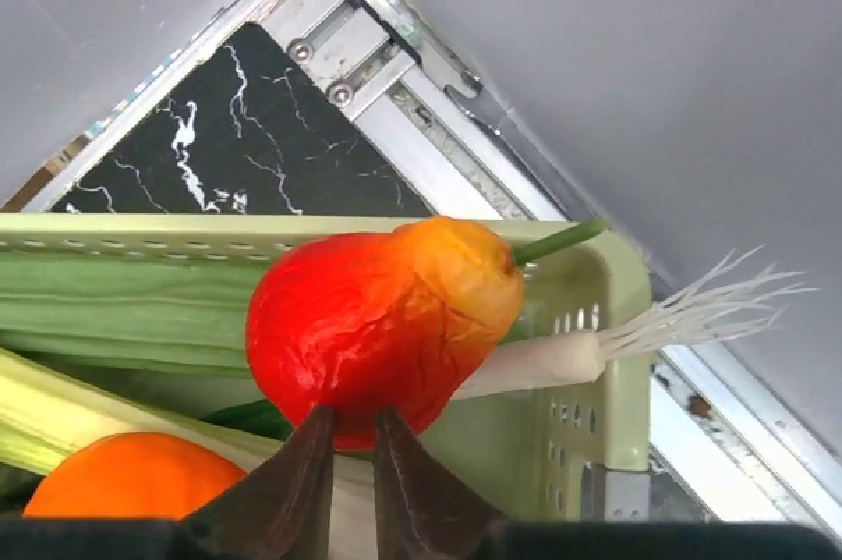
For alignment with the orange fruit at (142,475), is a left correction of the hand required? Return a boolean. True
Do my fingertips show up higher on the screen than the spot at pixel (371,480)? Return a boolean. True
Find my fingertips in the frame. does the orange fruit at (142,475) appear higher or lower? Lower
